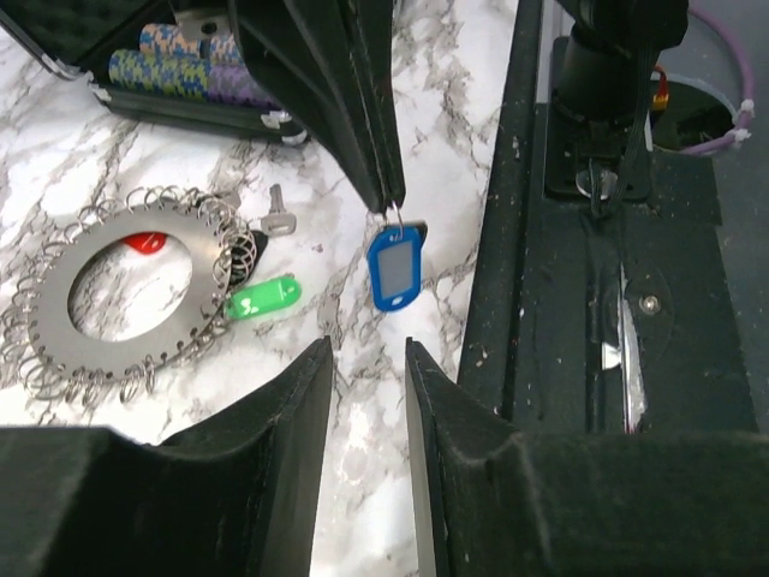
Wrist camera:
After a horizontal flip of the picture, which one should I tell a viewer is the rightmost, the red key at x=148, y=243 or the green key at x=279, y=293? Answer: the red key
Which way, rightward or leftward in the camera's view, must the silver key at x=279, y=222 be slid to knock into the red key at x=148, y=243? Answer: leftward
